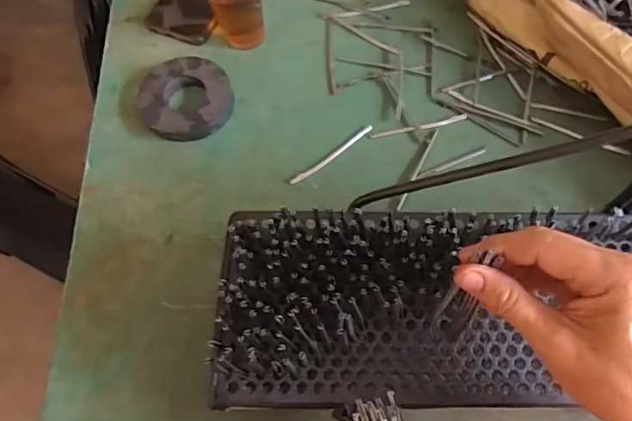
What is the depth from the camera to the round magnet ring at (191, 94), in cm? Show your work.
Opposite edges: (135, 99), (234, 99)
Physical span across the view ≈ 10.5 cm
Span in the image = 234 - 135 = 99 px
Focal length ≈ 480 px
Depth = focal length · physical span / span in the image = 480 · 10.5 / 99 = 50.9 cm
